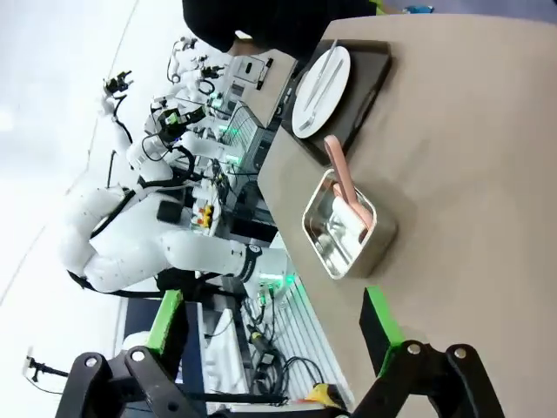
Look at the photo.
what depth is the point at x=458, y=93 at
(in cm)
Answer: 37.8 cm
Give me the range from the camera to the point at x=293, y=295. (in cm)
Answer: 93.7 cm
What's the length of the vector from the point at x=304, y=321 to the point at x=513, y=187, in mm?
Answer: 680 mm
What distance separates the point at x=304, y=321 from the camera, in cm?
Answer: 84.7 cm
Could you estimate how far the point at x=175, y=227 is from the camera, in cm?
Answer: 91.1 cm
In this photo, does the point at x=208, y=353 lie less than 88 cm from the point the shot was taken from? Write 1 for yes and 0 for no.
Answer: 0
